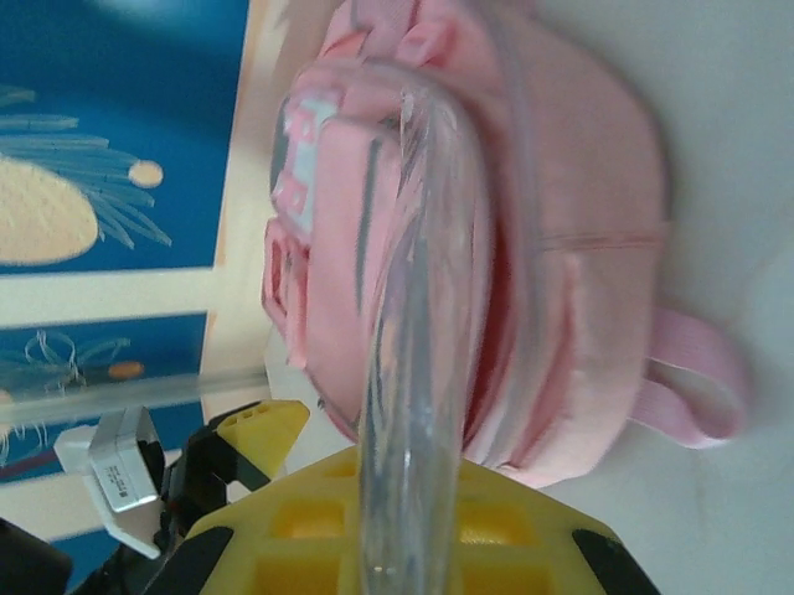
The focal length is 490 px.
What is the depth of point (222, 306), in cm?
84.7
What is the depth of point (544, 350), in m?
0.230
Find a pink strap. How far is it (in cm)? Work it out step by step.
Location: (692, 399)
Edges: (682, 444), (710, 326)
Apparent span = √((710 - 682)² + (444 - 326)²) = 121 px
Actual span ≈ 6.0 cm
Depth = focal length · actual span / apparent span = 490 · 6.0 / 121 = 24.3 cm
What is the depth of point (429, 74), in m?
0.294
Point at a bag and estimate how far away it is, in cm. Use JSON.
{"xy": [459, 65], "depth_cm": 29.0}
